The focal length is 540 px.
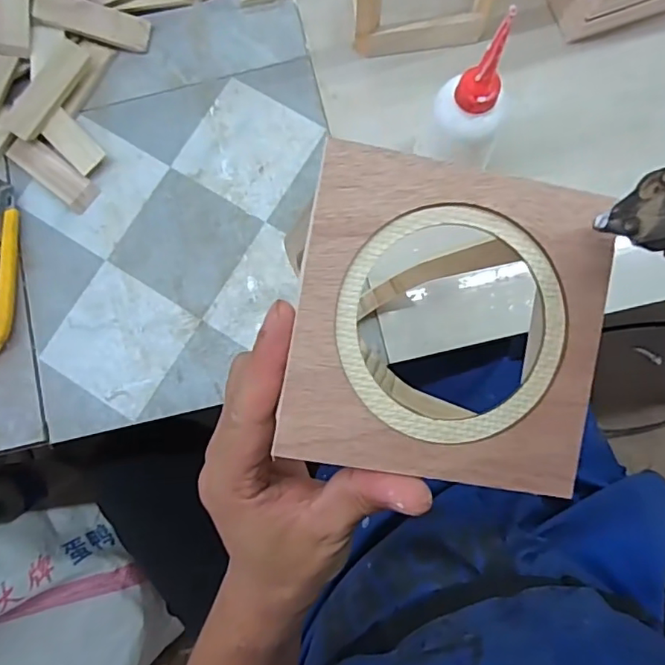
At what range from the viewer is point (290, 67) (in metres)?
0.51

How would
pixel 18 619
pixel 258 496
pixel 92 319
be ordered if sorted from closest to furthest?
pixel 258 496
pixel 92 319
pixel 18 619

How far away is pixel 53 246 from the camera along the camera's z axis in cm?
47.5

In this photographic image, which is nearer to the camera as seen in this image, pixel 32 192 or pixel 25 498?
pixel 32 192

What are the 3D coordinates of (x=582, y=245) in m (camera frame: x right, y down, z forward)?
(0.101, -0.035, 0.226)

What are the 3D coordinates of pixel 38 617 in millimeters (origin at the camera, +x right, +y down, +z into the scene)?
(-382, 370, 680)

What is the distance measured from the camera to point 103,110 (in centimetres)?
49.8

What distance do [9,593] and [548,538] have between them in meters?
0.63

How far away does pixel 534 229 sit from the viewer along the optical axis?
0.22 meters

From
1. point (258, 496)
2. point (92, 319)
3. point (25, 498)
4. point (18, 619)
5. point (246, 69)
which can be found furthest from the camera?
point (25, 498)

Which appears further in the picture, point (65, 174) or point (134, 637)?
point (134, 637)

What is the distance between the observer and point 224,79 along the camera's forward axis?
509mm

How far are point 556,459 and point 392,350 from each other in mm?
247

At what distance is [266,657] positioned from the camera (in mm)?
276

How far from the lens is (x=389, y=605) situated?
1.314ft

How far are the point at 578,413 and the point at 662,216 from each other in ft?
0.27

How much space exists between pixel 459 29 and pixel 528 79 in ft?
0.26

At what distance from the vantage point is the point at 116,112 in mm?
498

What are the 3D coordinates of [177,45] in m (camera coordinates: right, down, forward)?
(-0.150, -0.278, 0.514)

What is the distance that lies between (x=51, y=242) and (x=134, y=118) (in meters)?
0.14

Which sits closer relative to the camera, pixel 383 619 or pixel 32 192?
pixel 383 619

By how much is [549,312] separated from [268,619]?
0.641 feet

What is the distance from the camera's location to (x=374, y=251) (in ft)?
0.70
